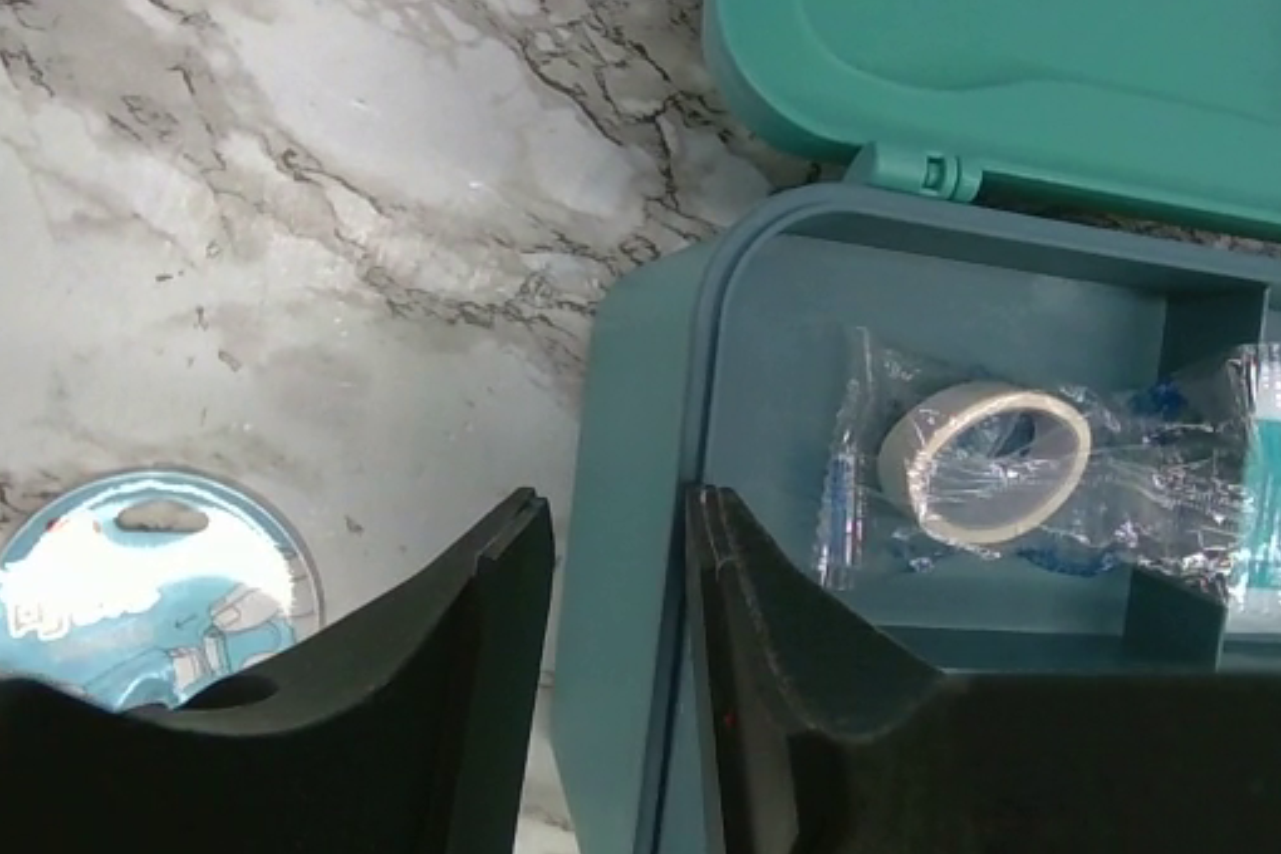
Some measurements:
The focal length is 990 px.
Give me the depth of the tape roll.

Roughly 178 millimeters.

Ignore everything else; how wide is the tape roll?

Roughly 33 millimeters.

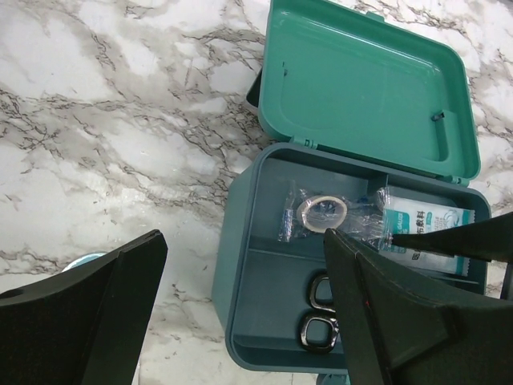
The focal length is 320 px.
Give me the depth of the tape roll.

Roughly 239 millimeters.

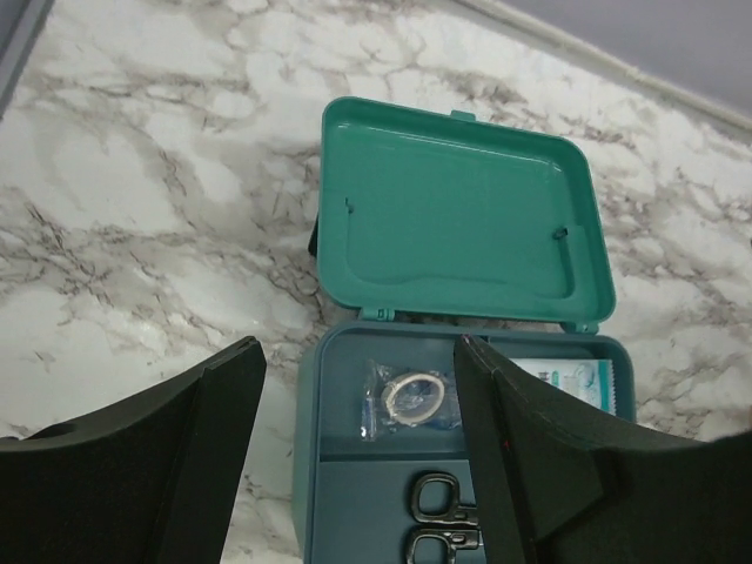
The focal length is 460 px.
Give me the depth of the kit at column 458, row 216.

Roughly 349 millimeters.

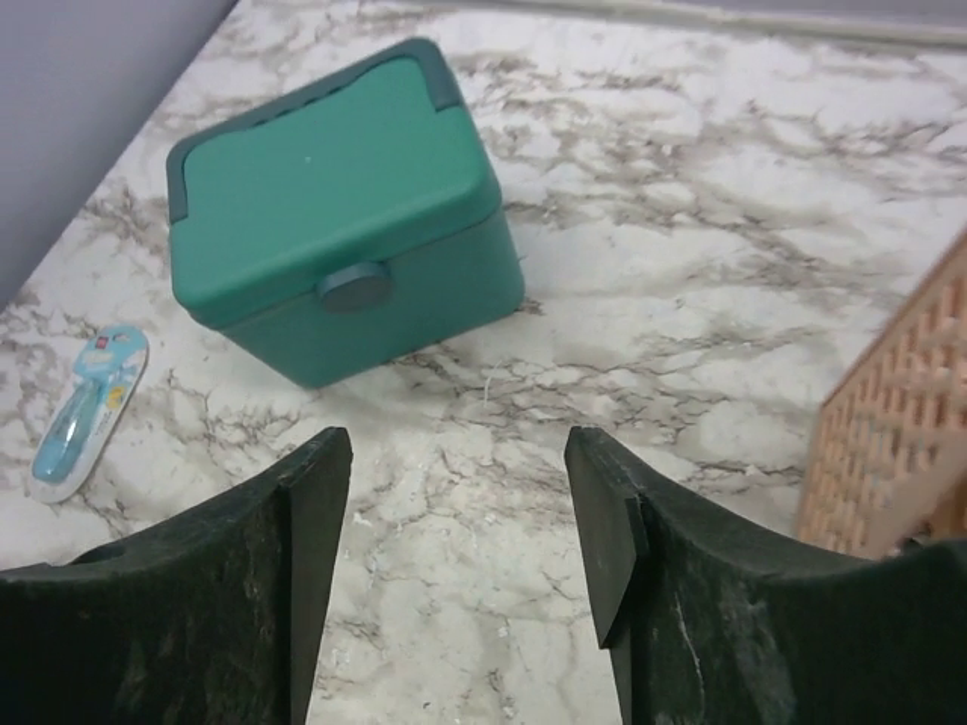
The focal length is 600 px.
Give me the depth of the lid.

Roughly 363 millimeters.

